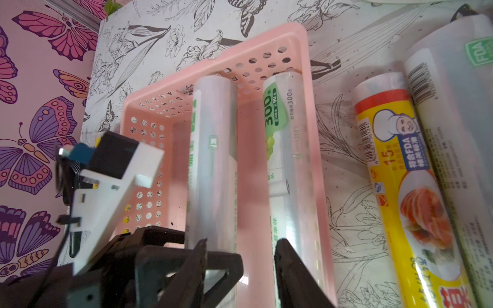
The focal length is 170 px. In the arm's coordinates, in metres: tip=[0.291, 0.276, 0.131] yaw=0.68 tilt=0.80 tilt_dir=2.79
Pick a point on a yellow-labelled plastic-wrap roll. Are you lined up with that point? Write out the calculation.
Yellow-labelled plastic-wrap roll: pixel (434, 282)
Going straight down, the gripper lands at: (281, 226)
Offset right in the picture ≈ 0.100 m
Offset up in the picture ≈ -0.026 m
Picture right, in the arm's axes = (cos(yaw), sin(yaw)) = (cos(0.68), sin(0.68)) = (0.778, 0.629)
Picture up, in the arm's axes = (-sin(yaw), cos(yaw)) = (-0.629, 0.778)
Move = offset right * picture right + offset up * picture up = 0.100 * (0.778, 0.629) + (-0.026) * (-0.629, 0.778) = (0.094, 0.043) m
Goal = tip + move = (0.291, 0.276) + (0.094, 0.043) = (0.385, 0.319) m
Length of the move = sqrt(0.094^2 + 0.043^2) = 0.103 m
Lined up (within 0.02 m)? 0.103 >= 0.02, so no
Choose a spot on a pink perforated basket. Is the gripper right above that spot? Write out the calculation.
Pink perforated basket: pixel (156, 117)
Going straight down, the gripper lands at: (281, 226)
Offset right in the picture ≈ -0.207 m
Offset up in the picture ≈ 0.139 m
Picture right, in the arm's axes = (cos(yaw), sin(yaw)) = (cos(0.68), sin(0.68)) = (0.778, 0.629)
Picture up, in the arm's axes = (-sin(yaw), cos(yaw)) = (-0.629, 0.778)
Move = offset right * picture right + offset up * picture up = -0.207 * (0.778, 0.629) + 0.139 * (-0.629, 0.778) = (-0.248, -0.022) m
Goal = tip + move = (0.291, 0.276) + (-0.248, -0.022) = (0.043, 0.254) m
Length of the move = sqrt((-0.248)^2 + (-0.022)^2) = 0.249 m
Lined up (within 0.02 m)? 0.249 >= 0.02, so no
